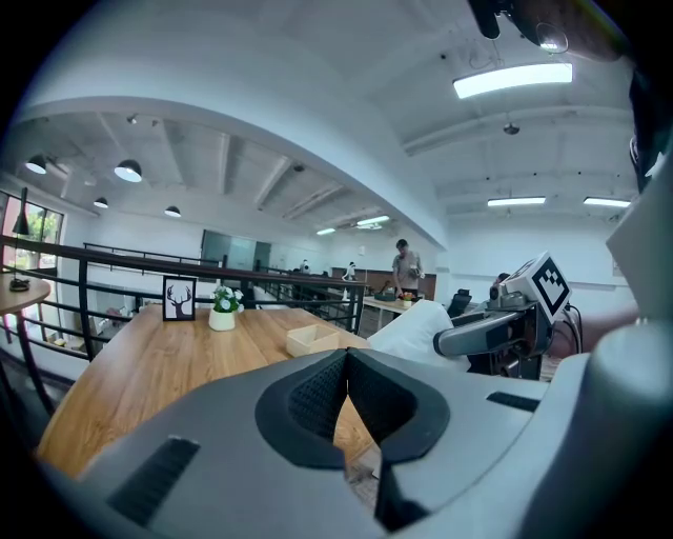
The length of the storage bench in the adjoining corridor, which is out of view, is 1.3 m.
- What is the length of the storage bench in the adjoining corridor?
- The storage bench is 1.3 m long.
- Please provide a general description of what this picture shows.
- The picture is a fisheye view past a robotic gripper towards a wooden table with a framed picture, a potted plant and a small open box, in a bright indoor space with black railings and a person standing in the background.
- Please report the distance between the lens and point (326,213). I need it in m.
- I'd estimate 5.80 metres.
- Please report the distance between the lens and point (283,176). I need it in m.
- It's roughly 3.94 metres from the lens.
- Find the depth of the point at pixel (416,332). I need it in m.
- That's 0.15 metres.
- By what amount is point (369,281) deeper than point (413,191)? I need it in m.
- 3.01 metres farther.
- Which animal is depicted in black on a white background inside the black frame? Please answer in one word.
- Deer
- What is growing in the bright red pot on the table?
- The pot is white rather than red, and it holds a green plant with white flowers.
